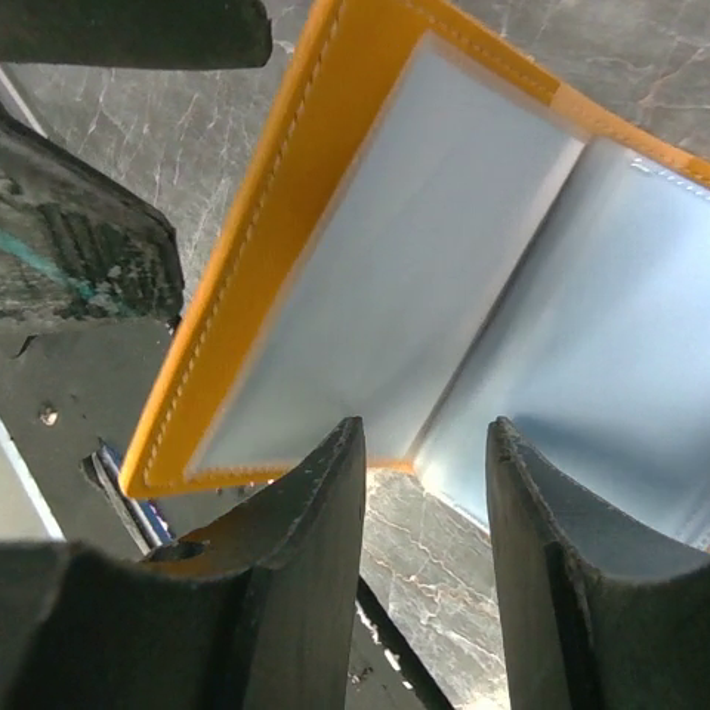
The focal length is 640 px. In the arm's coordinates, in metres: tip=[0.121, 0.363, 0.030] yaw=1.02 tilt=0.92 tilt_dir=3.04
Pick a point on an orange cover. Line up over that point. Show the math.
Orange cover: at (363, 36)
Spot straight below the gripper: (460, 417)
Gap right in the image: about 0.018 m (as if seen from straight overhead; perspective puts the point's pixel left of the landing spot)
Gap up in the image: about 0.068 m
Image right, in the arm's axes = (cos(yaw), sin(yaw)) = (cos(1.02), sin(1.02)) = (0.523, 0.852)
Image up, in the arm's axes = (-sin(yaw), cos(yaw)) = (-0.852, 0.523)
Move = gap right * image right + gap up * image up = 0.018 * (0.523, 0.852) + 0.068 * (-0.852, 0.523) = (-0.049, 0.051) m
Target = tip + move = (0.121, 0.363) + (-0.049, 0.051) = (0.072, 0.414) m
Length of the move = sqrt((-0.049)^2 + 0.051^2) = 0.071 m
Already lined up (within 0.02 m)? 0.071 >= 0.02, so no
